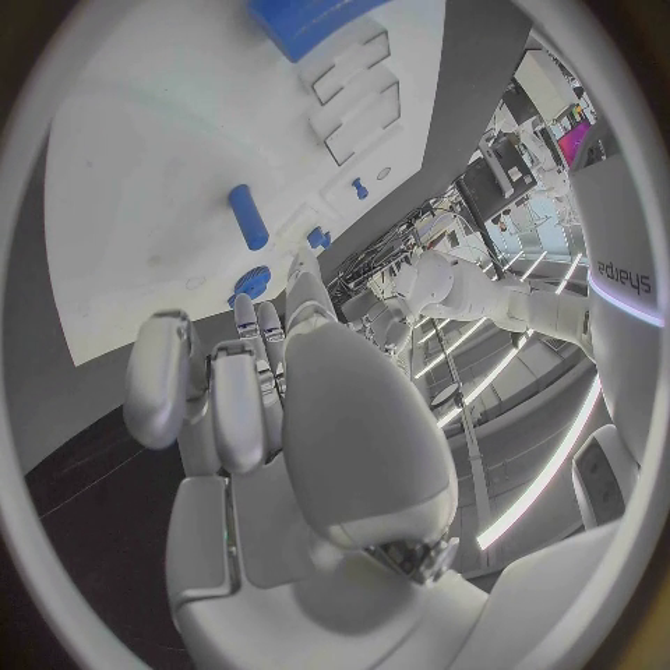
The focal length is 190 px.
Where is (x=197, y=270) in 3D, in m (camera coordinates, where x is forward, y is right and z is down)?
(0.165, -0.138, -0.054)

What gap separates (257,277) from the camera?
0.252 m

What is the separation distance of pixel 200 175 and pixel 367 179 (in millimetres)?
199

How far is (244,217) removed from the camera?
11.0 centimetres

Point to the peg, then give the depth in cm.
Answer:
[250,217], 11.0 cm

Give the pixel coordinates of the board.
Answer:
(140, 168)

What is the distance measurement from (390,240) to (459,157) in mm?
352

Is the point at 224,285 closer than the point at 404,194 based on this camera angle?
Yes

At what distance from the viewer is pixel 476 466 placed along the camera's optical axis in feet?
5.469

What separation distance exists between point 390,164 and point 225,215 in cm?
21.0

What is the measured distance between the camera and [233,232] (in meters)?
0.160

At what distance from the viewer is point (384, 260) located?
74.8 centimetres

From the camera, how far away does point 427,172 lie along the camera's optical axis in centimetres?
30.7

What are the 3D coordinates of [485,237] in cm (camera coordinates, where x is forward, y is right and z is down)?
(46.9, 51.9, -25.7)

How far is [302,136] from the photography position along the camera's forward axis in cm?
11.2

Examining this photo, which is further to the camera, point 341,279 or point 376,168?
point 341,279

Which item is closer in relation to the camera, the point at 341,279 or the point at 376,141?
the point at 376,141

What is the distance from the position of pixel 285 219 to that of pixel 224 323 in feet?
0.782

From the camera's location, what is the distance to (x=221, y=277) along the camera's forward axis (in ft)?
0.690
